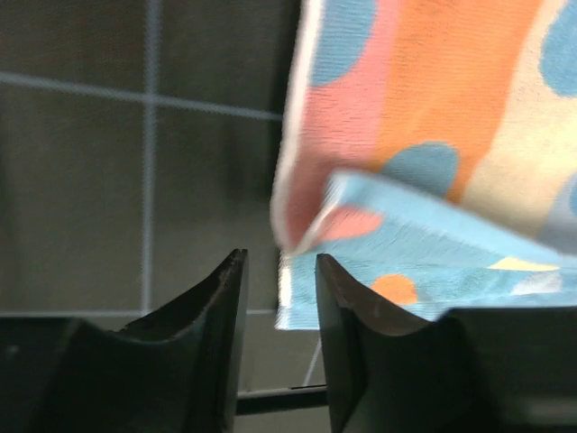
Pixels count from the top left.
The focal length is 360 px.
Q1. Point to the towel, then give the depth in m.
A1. (433,118), 0.158 metres

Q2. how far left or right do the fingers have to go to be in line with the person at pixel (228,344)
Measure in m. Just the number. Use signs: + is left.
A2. Not in frame.

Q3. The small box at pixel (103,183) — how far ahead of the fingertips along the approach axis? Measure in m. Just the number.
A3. Not in the image.

